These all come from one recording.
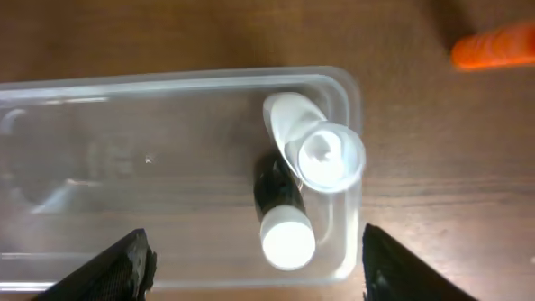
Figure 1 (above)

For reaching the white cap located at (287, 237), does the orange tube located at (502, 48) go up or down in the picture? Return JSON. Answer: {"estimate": "down"}
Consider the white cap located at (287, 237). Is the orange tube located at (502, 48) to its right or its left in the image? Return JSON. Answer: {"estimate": "right"}
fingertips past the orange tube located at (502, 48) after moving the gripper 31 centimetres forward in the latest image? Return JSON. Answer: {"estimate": true}
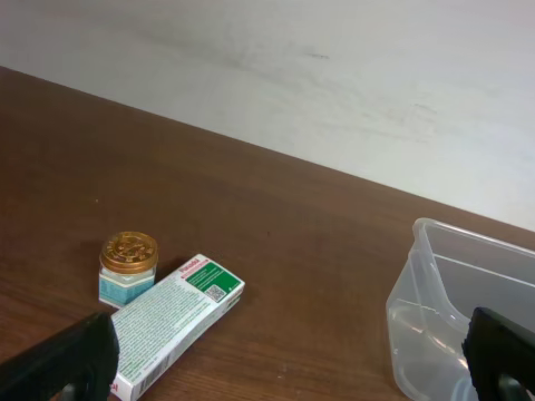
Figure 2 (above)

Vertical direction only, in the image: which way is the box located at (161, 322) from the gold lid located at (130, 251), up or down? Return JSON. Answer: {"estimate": "down"}
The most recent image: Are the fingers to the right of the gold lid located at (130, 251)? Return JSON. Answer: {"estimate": true}
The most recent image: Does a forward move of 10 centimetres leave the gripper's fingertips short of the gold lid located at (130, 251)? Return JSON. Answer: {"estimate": true}
